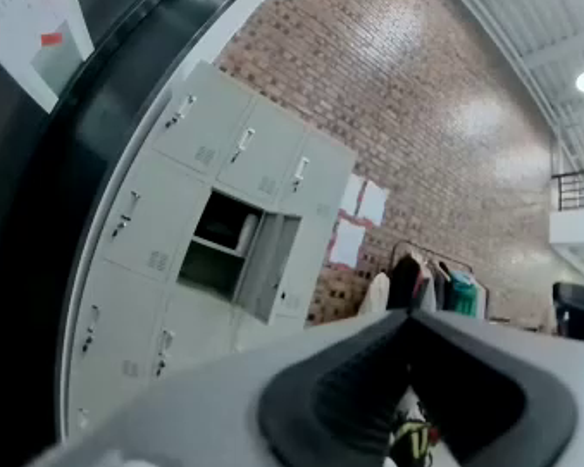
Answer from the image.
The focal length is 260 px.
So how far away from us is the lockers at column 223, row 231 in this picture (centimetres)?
Roughly 124.2 centimetres.
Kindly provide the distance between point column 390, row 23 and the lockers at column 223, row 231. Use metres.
Roughly 2.338 metres.
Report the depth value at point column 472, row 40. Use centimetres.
Roughly 231.9 centimetres.
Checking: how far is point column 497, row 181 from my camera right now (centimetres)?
Roughly 245.4 centimetres.
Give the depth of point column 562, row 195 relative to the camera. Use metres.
Roughly 3.142 metres.
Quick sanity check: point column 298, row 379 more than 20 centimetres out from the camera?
No.
